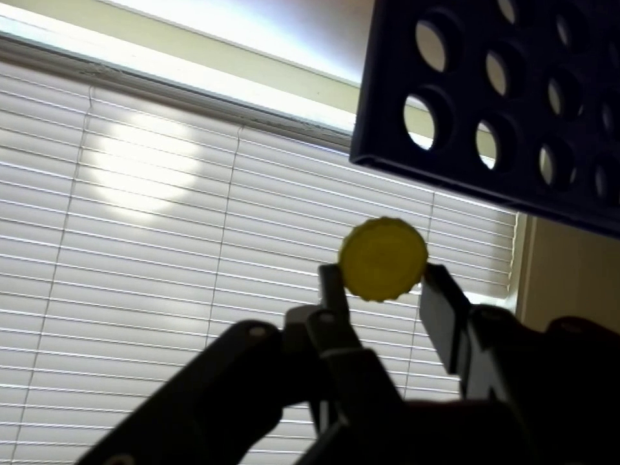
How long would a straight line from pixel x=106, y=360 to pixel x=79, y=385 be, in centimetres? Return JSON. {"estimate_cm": 4.2}
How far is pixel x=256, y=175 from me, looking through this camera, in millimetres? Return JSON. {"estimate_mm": 654}
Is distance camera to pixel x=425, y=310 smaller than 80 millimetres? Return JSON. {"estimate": false}
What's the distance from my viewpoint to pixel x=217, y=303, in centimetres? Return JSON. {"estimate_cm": 62.8}
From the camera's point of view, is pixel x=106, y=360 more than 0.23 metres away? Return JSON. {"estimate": true}
